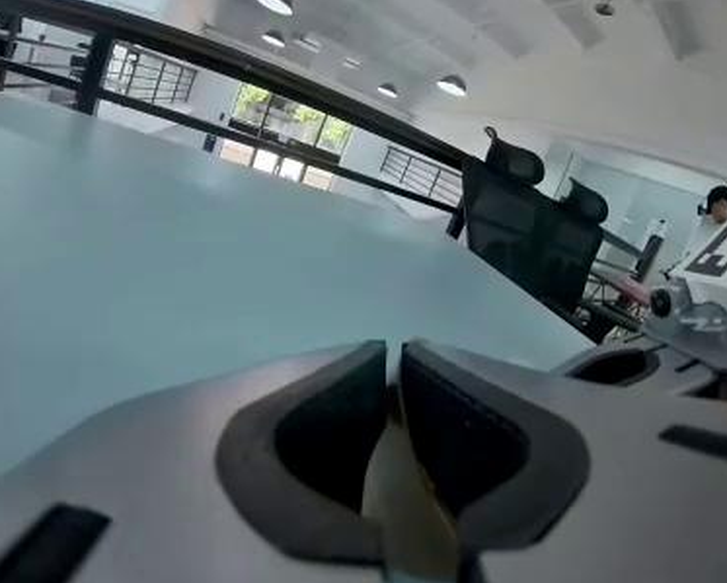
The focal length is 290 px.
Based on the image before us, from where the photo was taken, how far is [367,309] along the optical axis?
1.126 ft

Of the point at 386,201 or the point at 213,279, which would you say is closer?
the point at 213,279

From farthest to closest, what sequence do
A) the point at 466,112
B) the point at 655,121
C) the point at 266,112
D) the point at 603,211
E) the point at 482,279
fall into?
1. the point at 266,112
2. the point at 466,112
3. the point at 655,121
4. the point at 603,211
5. the point at 482,279

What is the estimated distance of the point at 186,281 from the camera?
257 millimetres

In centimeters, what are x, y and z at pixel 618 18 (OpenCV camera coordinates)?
(322.0, -315.0, 178.5)

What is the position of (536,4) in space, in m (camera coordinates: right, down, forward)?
(2.340, -3.694, 2.282)

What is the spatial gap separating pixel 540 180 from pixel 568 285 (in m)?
0.578

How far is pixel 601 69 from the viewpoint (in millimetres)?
2604

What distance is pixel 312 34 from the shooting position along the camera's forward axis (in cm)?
483.9

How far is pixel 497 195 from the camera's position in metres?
0.910

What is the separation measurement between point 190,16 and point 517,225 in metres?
6.854

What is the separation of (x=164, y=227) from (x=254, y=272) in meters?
0.123

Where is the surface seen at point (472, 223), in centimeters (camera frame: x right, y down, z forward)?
(33.5, -19.9, 84.8)

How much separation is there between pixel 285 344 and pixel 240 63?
802mm

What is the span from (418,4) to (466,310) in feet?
17.389

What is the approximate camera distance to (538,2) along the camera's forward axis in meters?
2.229

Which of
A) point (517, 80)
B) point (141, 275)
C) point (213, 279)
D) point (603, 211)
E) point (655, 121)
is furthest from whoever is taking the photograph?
point (517, 80)

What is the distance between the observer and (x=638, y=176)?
3568 mm

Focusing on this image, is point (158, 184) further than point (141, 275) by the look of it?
Yes

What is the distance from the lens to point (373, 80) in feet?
18.535

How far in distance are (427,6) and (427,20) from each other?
37.5cm

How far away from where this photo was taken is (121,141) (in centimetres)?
44.1

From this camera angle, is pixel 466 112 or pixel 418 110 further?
pixel 418 110
